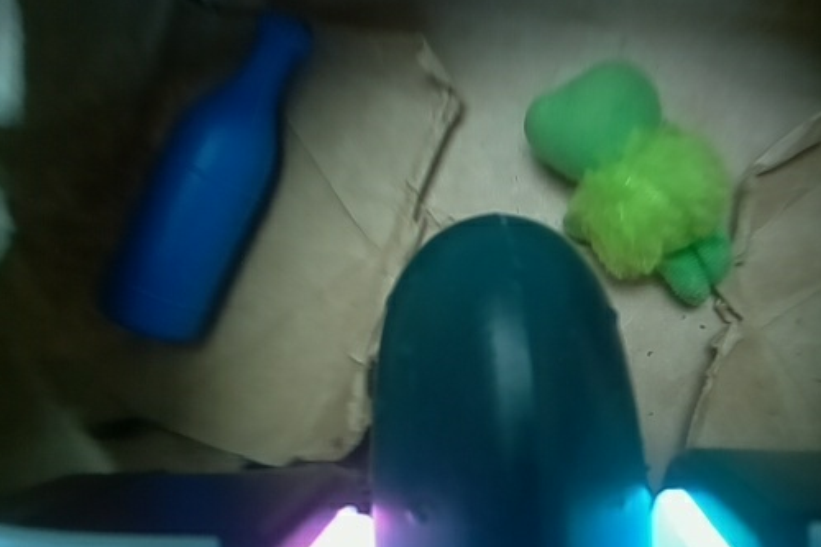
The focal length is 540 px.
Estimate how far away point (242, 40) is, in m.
0.180
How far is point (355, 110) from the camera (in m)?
0.179
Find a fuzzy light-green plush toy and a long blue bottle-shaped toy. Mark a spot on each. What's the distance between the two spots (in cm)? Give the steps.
Fuzzy light-green plush toy: at (646, 189), depth: about 14.1 cm
Long blue bottle-shaped toy: at (204, 189), depth: about 15.8 cm
Difference in the image plane: about 12.6 cm
Depth difference = 15.8 - 14.1 = 1.7 cm
Total distance = sqrt(difference in the image plane^2 + depth difference^2) = sqrt(12.6^2 + 1.7^2) = 12.7 cm
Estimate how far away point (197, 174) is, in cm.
15.7
